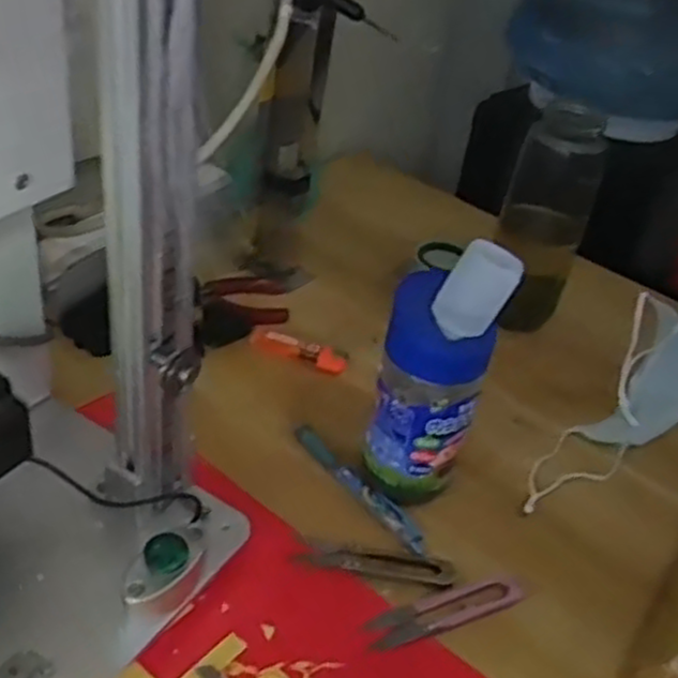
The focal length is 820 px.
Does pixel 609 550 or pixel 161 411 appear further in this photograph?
pixel 609 550

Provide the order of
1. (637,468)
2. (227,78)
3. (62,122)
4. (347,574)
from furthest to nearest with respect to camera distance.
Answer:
(227,78) → (637,468) → (347,574) → (62,122)

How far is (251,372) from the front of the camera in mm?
617

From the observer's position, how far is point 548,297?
0.733m

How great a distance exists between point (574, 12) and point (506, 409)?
0.487 m

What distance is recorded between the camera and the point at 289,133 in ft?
2.198

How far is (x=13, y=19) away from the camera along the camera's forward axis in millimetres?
356

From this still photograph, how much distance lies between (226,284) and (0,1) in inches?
14.37

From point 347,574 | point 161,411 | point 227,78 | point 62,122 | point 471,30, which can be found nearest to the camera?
point 62,122

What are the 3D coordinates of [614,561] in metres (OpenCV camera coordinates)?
(0.176, 0.142, 0.520)

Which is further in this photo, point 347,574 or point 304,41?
point 304,41

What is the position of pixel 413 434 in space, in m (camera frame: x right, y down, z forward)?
(0.047, 0.059, 0.506)

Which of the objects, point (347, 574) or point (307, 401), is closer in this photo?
point (347, 574)

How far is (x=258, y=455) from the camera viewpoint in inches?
22.02

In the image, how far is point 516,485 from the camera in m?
0.579

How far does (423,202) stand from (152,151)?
0.560 m

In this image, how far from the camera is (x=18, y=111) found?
38.2 cm

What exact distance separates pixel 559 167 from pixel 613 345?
171mm

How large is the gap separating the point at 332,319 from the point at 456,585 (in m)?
0.296

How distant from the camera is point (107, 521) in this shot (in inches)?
18.67

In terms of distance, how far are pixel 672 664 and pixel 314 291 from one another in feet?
1.408

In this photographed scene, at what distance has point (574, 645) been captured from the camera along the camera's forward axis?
0.479 meters

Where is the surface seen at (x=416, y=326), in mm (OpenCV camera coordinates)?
(45, -8, 477)
